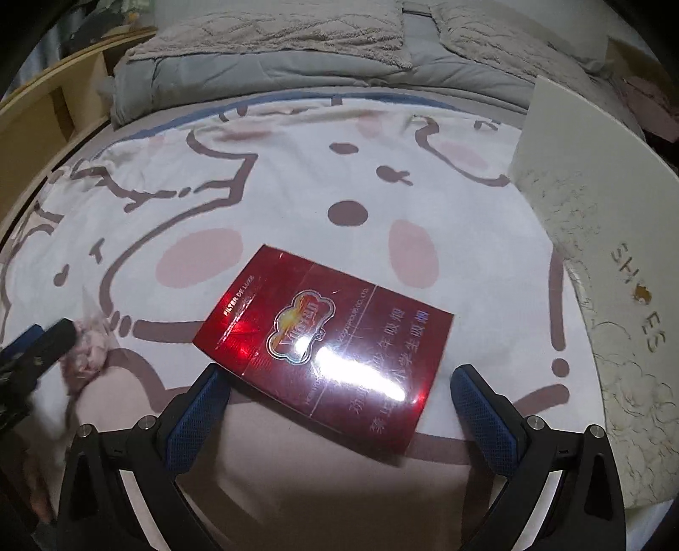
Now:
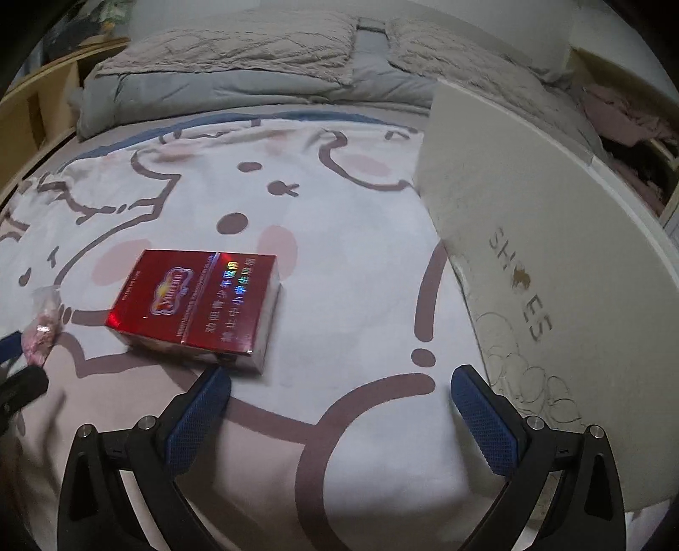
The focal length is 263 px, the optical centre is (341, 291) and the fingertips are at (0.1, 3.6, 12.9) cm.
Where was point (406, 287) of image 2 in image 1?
[537, 294]
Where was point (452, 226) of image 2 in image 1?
[566, 231]
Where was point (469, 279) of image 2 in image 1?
[586, 287]
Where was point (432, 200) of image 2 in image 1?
[538, 200]
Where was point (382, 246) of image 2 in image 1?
[509, 248]
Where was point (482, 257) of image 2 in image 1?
[602, 267]
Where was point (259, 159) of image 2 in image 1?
[353, 141]
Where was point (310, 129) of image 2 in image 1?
[399, 111]
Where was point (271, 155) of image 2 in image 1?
[366, 137]
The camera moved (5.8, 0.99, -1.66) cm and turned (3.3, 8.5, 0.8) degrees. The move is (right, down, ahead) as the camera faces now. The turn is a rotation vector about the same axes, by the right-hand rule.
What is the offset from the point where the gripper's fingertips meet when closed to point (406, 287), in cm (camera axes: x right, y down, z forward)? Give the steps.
In image 1: (537, 294)
Lens distortion: too large to triangulate
Depth by eye ≈ 15.5 cm
Right of the camera = (x - centre x) × depth / focal length = (406 - 341) × 15.5 / 263 = 3.8 cm
Down from the camera = (y - centre y) × depth / focal length = (287 - 291) × 15.5 / 263 = -0.2 cm
Offset = (right, down, depth) - fingertips = (3.8, -0.2, 15.5) - (0.1, 3.6, 12.9) = (3.7, -3.8, 2.6) cm
Would the fingertips close on that exact spot? no
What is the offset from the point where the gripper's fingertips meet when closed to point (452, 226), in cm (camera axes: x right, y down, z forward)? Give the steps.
In image 1: (566, 231)
Lens distortion: too large to triangulate
Depth by eye ≈ 17.0 cm
Right of the camera ≈ 7.8 cm
Down from the camera ≈ -4.6 cm
Offset = (right, down, depth) - fingertips = (7.8, -4.6, 17.0) - (0.1, 3.6, 12.9) = (7.7, -8.2, 4.1) cm
Would the fingertips close on that exact spot? no
